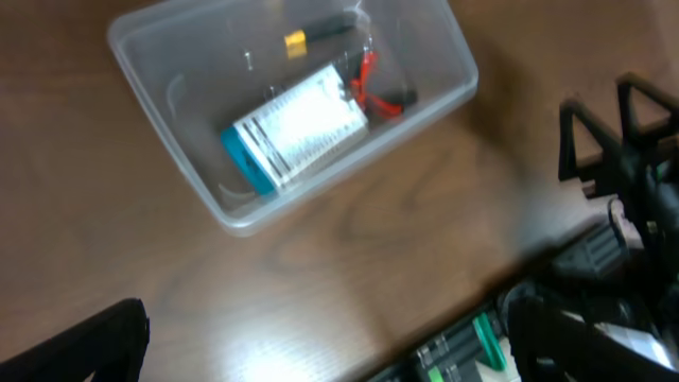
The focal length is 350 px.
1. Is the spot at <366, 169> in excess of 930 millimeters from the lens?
No.
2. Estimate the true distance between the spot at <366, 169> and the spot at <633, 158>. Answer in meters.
Estimated: 0.270 meters.
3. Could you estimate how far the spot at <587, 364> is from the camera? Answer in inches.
2.5 inches from the camera.
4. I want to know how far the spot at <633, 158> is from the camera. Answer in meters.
Looks like 0.313 meters.
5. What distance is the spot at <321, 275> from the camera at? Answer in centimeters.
That's 40.2 centimeters.
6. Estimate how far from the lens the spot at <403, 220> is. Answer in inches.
Somewhere near 17.8 inches.
